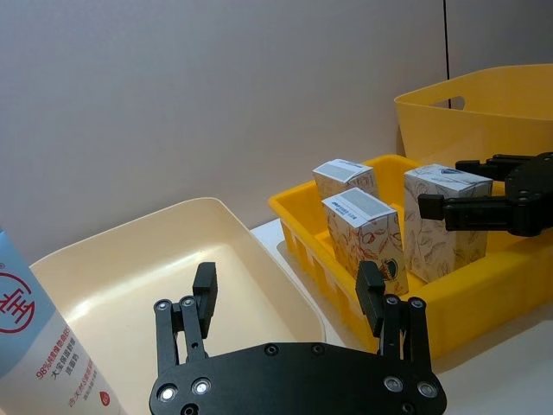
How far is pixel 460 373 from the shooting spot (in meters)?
0.235

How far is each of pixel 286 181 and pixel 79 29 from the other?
0.316 m

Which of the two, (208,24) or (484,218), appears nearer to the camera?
(484,218)

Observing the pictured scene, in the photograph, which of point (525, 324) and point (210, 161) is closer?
point (525, 324)

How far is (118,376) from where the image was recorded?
313mm

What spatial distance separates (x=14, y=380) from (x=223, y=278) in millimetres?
238

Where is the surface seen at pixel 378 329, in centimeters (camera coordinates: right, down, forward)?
(4.7, 5.5, 15.5)

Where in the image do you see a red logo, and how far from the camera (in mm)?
(15, 304), 199 mm

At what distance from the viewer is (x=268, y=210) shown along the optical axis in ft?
1.719

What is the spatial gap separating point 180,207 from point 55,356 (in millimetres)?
262

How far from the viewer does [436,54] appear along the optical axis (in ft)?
1.783

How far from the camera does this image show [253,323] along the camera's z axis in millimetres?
329

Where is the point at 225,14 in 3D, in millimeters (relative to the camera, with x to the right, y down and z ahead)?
(-62, -239, 413)

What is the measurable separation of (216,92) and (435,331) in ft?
1.195

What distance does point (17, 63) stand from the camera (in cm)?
35.7

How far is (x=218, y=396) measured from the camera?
113mm

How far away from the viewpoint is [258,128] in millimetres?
475

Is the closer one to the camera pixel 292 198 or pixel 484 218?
pixel 484 218
